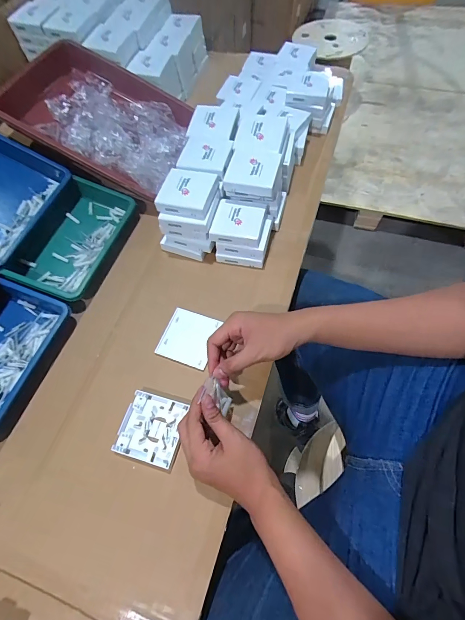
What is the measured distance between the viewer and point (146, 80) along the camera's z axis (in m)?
0.688

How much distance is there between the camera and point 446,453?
0.321m

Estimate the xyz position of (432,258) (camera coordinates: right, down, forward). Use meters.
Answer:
(0.931, -0.239, 1.480)

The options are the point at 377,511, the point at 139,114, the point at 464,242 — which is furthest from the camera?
the point at 464,242

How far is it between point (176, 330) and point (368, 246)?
50.02 inches

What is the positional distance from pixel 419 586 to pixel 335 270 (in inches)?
50.40

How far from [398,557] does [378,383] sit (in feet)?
0.626

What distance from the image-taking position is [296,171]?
26.63 inches

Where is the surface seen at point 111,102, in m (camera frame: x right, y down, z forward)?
(-0.255, -0.436, 0.671)

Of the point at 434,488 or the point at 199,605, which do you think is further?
the point at 199,605

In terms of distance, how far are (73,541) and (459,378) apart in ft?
1.712

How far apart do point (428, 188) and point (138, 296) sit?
1.535 m

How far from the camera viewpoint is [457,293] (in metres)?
0.381

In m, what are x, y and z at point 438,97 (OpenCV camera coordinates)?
(1.160, -1.194, 1.791)

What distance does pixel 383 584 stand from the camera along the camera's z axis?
1.028 feet

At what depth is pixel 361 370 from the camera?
0.454m

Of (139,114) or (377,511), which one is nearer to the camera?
(377,511)

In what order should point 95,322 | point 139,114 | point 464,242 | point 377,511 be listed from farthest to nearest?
1. point 464,242
2. point 139,114
3. point 95,322
4. point 377,511

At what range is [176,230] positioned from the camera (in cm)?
55.5

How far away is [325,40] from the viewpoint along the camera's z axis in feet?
4.466

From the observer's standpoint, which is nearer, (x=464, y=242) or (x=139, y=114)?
(x=139, y=114)

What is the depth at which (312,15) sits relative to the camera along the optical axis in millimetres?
2157

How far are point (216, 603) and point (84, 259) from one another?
55.5 centimetres
